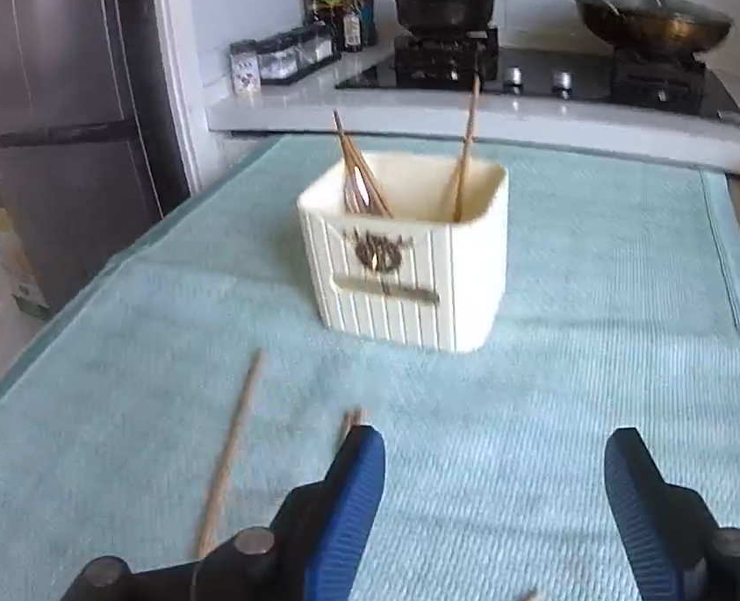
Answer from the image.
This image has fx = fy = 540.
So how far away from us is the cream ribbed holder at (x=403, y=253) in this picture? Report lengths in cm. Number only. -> 41.9
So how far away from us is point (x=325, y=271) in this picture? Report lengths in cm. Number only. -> 46.7
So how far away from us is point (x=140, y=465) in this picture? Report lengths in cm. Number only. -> 40.8
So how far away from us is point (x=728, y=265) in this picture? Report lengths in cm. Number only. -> 51.3
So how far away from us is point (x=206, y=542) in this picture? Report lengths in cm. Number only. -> 34.5
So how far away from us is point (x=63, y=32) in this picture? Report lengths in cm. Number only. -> 98.8
